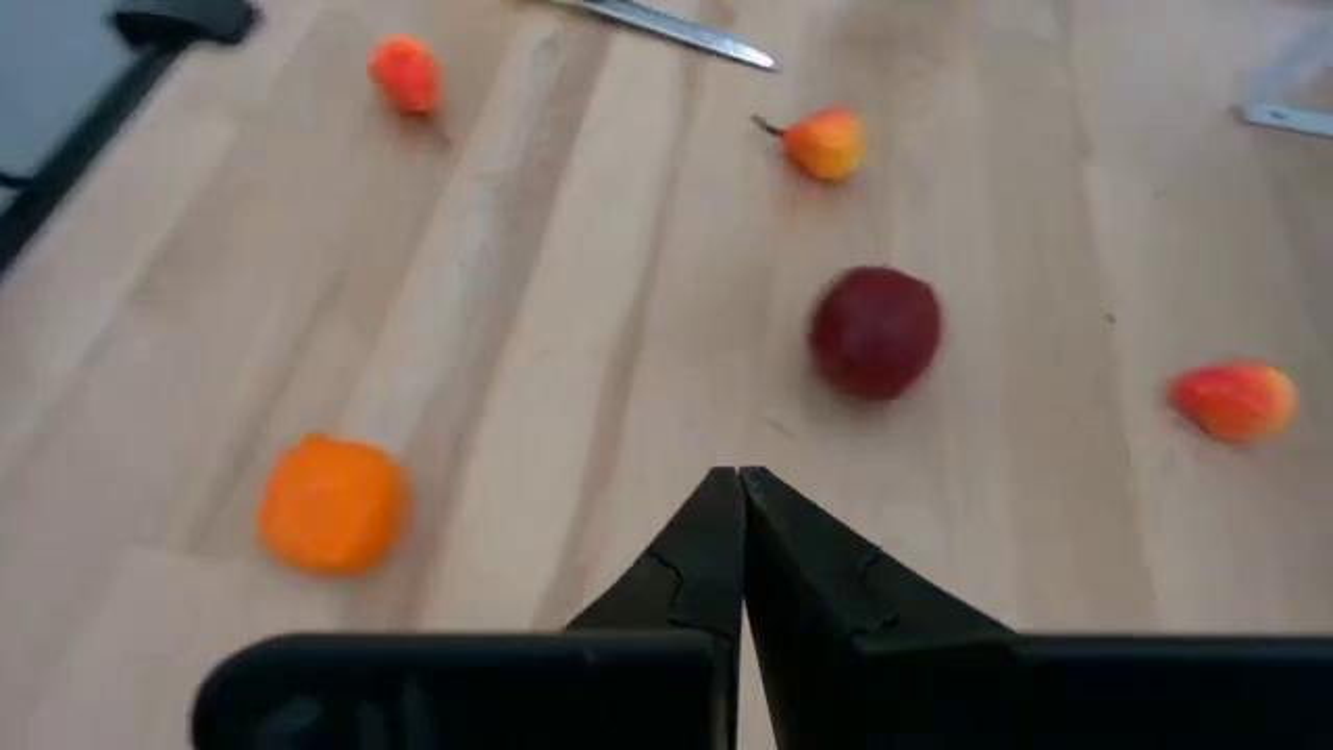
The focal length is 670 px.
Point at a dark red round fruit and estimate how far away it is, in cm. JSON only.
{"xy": [877, 313], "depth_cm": 22.2}
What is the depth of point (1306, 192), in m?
0.32
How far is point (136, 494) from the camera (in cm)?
21.0
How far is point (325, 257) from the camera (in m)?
0.26
